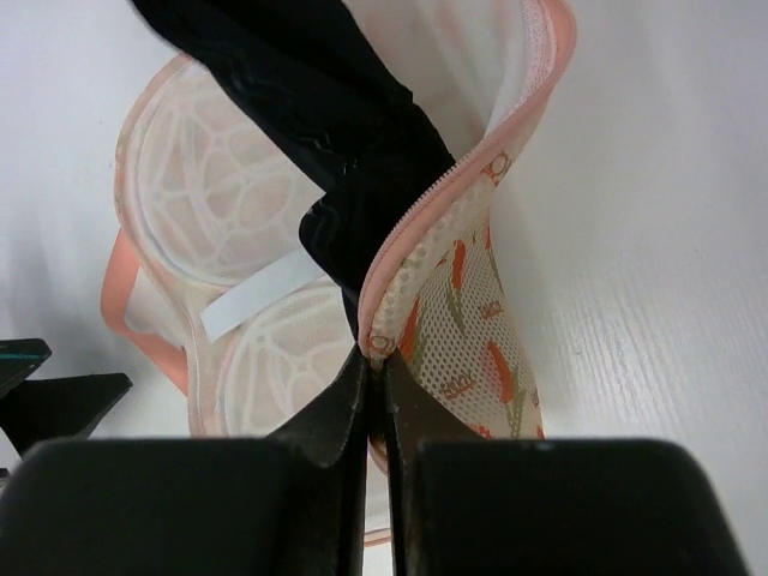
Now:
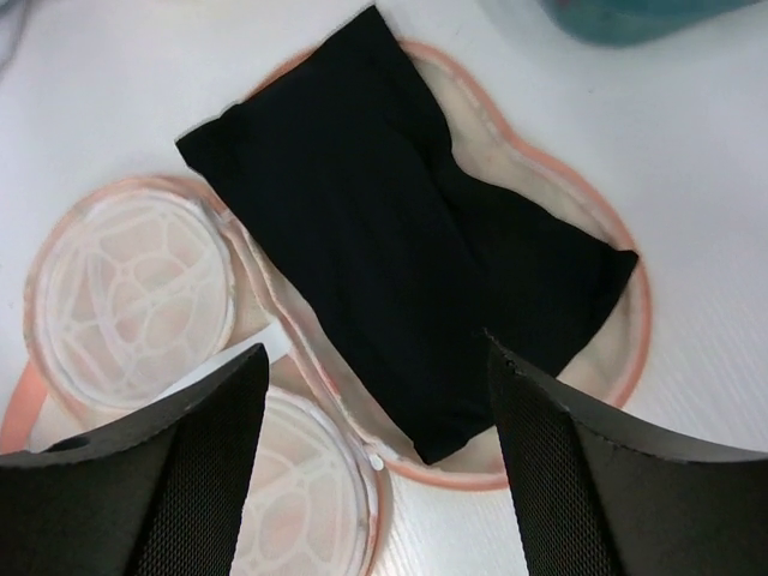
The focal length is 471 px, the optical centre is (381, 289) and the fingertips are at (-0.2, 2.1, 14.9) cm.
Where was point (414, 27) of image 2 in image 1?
out of view
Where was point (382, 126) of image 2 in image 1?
out of view
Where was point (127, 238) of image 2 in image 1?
[224, 104]
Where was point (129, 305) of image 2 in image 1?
[222, 179]
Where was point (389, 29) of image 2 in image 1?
out of view
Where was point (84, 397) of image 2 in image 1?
[174, 268]
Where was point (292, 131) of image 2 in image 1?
out of view
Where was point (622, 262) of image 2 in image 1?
out of view
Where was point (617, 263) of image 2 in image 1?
out of view
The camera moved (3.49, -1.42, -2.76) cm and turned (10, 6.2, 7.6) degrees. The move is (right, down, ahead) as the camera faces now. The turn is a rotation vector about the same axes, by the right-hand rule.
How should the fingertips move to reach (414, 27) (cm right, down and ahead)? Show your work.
In image 1: out of view, so can't triangulate
Estimated depth: about 32.3 cm
Right of the camera: about 2.3 cm
Down from the camera: about -18.2 cm
Offset = (right, down, depth) - fingertips = (2.3, -18.2, 32.3) - (-0.2, 2.1, 14.9) = (2.5, -20.3, 17.4) cm
Between the fingers? no
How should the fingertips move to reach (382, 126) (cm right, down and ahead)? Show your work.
In image 1: out of view, so can't triangulate
Estimated depth: about 30.8 cm
Right of the camera = (x - centre x) * depth / focal length = (382 - 381) * 30.8 / 471 = 0.1 cm
Down from the camera = (y - centre y) * depth / focal length = (126 - 289) * 30.8 / 471 = -10.7 cm
Offset = (right, down, depth) - fingertips = (0.1, -10.7, 30.8) - (-0.2, 2.1, 14.9) = (0.3, -12.8, 15.9) cm
Between the fingers? no
